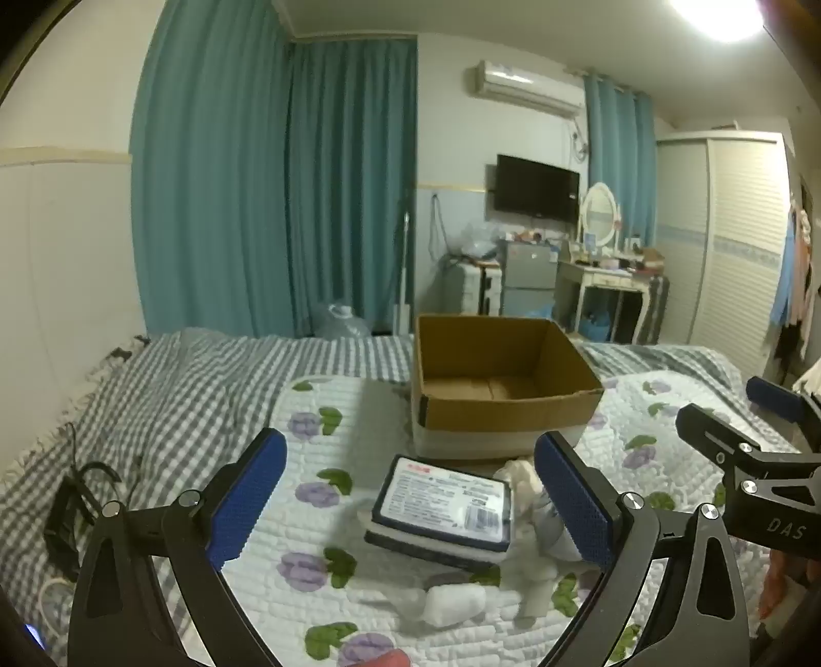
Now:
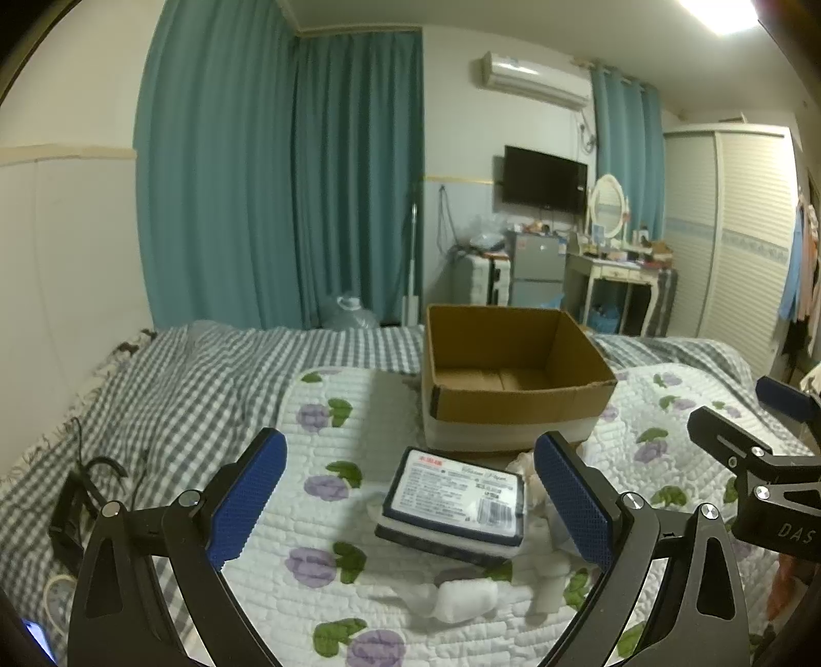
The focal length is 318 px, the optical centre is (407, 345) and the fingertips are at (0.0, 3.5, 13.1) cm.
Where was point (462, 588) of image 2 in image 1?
[450, 593]
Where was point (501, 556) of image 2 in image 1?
[488, 561]
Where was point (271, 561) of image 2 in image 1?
[262, 565]
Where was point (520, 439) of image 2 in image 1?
[507, 447]
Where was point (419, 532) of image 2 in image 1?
[407, 537]
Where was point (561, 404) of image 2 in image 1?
[547, 412]
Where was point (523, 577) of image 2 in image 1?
[511, 581]
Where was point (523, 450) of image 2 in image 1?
[511, 457]
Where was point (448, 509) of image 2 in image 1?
[436, 515]
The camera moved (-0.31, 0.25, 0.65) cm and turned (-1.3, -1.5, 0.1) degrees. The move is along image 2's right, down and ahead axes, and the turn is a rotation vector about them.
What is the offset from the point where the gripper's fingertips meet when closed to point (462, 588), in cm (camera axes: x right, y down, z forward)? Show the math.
Match in image 1: (450, 593)
Lens distortion: too large to triangulate
Depth by eye ≈ 18.2 cm
Right of the camera ≈ 4.1 cm
Down from the camera ≈ 18.1 cm
Offset = (right, down, depth) - fingertips = (4.1, 18.1, 18.2) - (0.0, 3.5, 13.1) = (4.1, 14.6, 5.1) cm
Between the fingers? no
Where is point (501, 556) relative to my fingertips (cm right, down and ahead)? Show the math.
Match in image 1: (488, 561)
Lens distortion: too large to triangulate
Depth by eye ≈ 20.3 cm
Right of the camera ≈ 7.5 cm
Down from the camera ≈ 16.8 cm
Offset = (right, down, depth) - fingertips = (7.5, 16.8, 20.3) - (0.0, 3.5, 13.1) = (7.5, 13.3, 7.2) cm
Between the fingers? no
